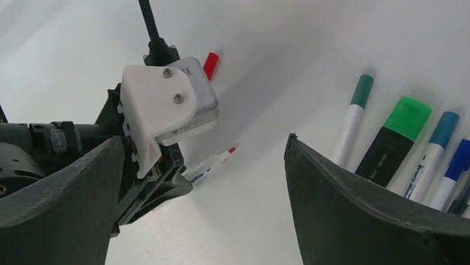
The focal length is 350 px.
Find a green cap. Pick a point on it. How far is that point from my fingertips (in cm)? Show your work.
Where the fingertips would meet: pixel (204, 146), depth ≈ 14.9 cm
Green cap: pixel (409, 116), depth ≈ 28.9 cm
Forward = object depth − fingertip depth = 28.9 − 14.9 = 14.0 cm
Right of the fingertips ≈ 16.9 cm
Down from the fingertips ≈ -0.9 cm
Total distance = √(forward² + right² + down²) = √(14.0² + 16.9² + (-0.9)²) = 22.0 cm
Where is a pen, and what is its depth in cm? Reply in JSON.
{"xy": [354, 113], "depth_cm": 31.4}
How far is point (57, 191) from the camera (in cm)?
8.9
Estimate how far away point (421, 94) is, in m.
0.303
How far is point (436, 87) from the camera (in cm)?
30.0
